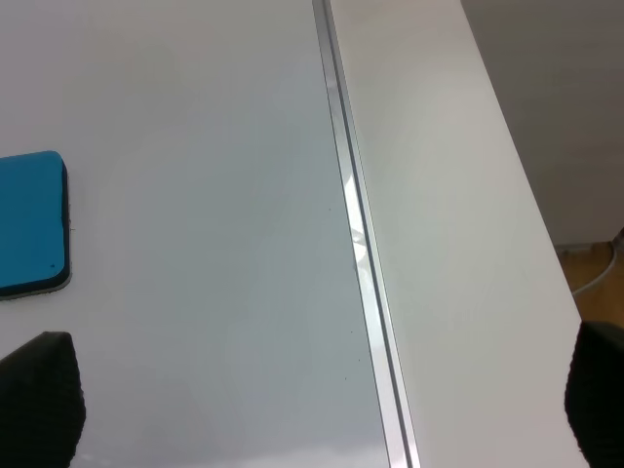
Query: In the camera's view, would moving the gripper a little to the left bring it sideways nearer to the eraser?
Result: yes
Query: A vertical line starts at the photo's centre and slides sideways. To reach a side edge without ever crossing the eraser, which way should it slide, right or left?
Result: right
